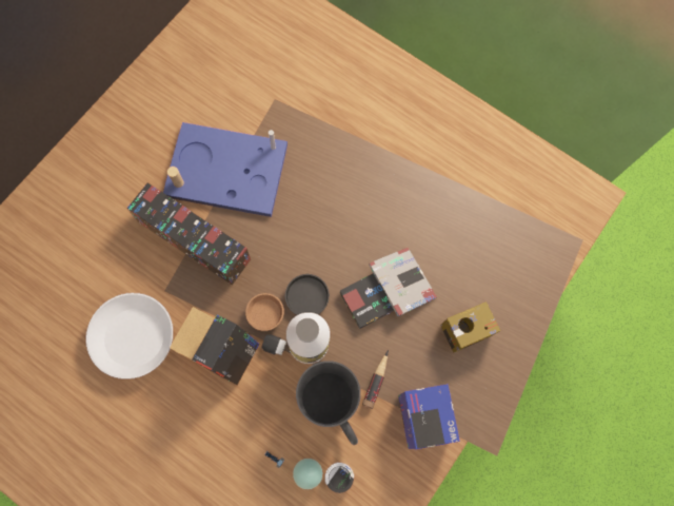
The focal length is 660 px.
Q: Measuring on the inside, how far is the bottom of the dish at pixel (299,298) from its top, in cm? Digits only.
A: 1.1
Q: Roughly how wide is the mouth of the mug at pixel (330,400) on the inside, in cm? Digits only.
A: 7.9
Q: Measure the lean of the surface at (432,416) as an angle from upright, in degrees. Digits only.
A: 90
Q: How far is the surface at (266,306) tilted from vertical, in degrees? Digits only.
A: 89
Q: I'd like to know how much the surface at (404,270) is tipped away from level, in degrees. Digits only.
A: 22
